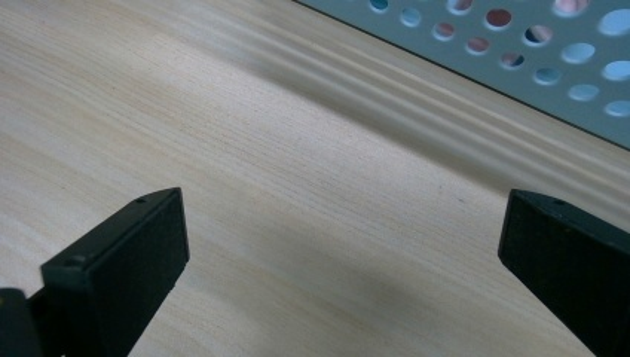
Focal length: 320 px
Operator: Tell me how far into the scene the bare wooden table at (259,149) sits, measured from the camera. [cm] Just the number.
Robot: 14.4
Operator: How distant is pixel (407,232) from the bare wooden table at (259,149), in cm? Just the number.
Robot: 7.4
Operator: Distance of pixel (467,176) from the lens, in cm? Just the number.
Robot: 14.2
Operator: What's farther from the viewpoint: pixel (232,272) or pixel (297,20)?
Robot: pixel (297,20)
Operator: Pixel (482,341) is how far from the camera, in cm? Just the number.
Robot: 12.4
